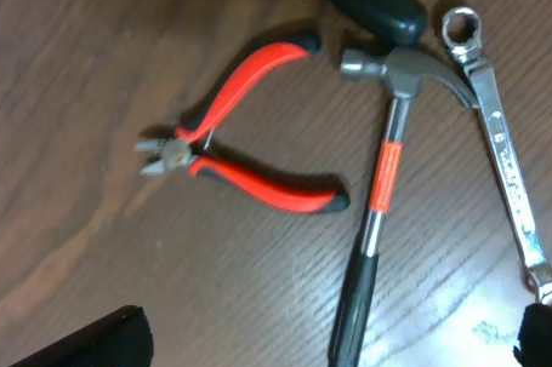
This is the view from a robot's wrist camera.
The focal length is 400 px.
Q: Viewed upside down, would the fat black tool handle near (362, 271) look higher in the photo than the hammer near (405, 67)?
A: yes
Q: With a gradient filter shading the lower part of the frame, which of the fat black tool handle near (362, 271) or the hammer near (405, 67) receives heavier shading?
A: the fat black tool handle
